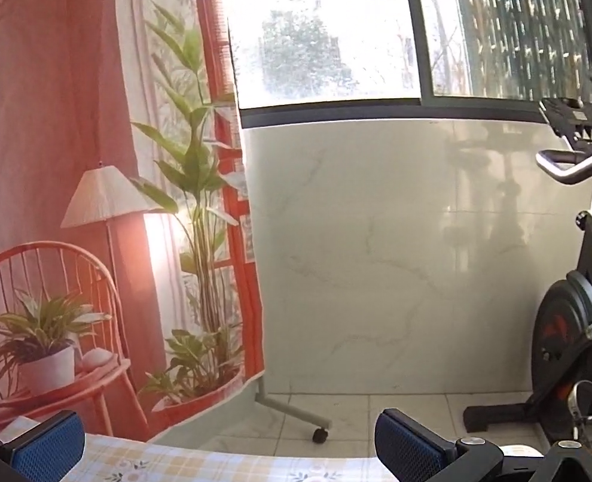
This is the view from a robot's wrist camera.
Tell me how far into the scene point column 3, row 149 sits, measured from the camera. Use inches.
about 29 inches
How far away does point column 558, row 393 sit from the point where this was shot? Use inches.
about 42 inches
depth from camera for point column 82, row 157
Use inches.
about 35 inches
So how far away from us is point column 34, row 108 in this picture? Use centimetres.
about 79 centimetres
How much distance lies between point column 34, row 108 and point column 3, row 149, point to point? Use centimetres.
about 11 centimetres
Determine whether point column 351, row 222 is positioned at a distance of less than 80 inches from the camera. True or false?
true
